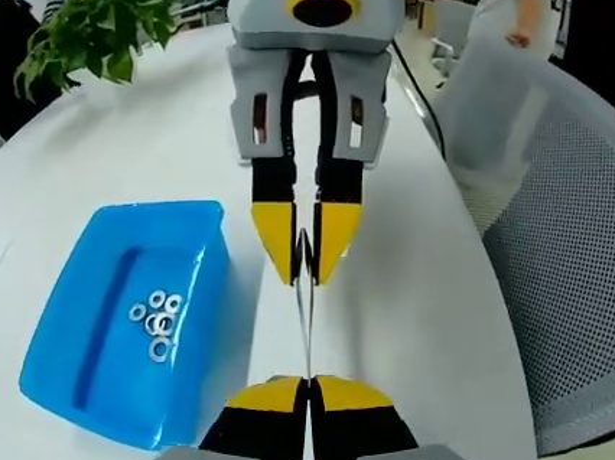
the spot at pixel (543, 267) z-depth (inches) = 7.8
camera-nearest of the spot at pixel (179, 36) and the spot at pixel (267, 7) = spot at pixel (267, 7)
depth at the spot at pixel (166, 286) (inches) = 8.8
